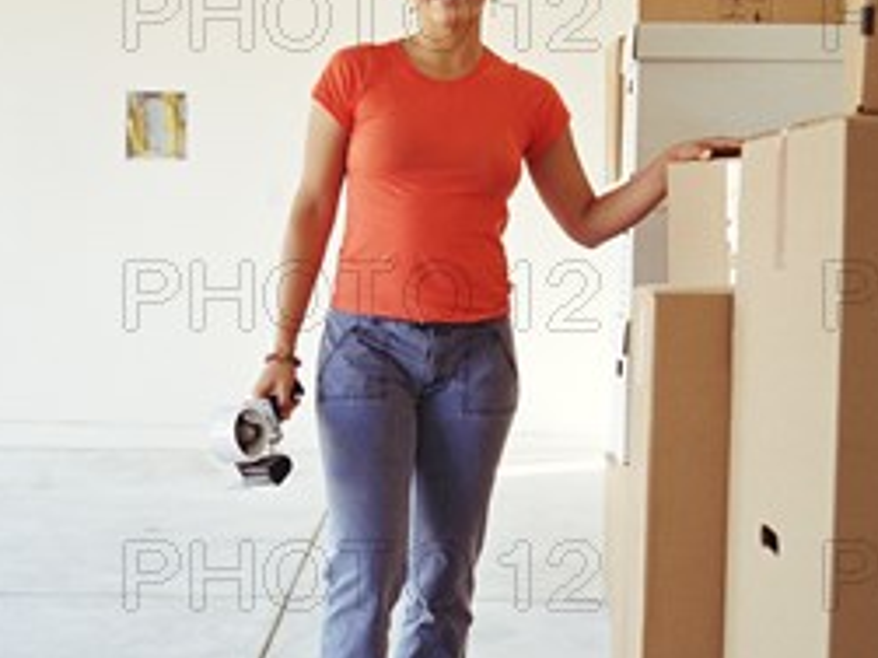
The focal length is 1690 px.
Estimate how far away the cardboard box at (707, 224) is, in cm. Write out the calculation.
Opposite edges: (703, 161), (699, 288)
Real size ≈ 18.3 cm
Apparent size = sqrt((703 - 699)^2 + (288 - 161)^2) = 127 px
Depth = focal length * real size / apparent size = 1690 * 18.3 / 127 = 243.5 cm
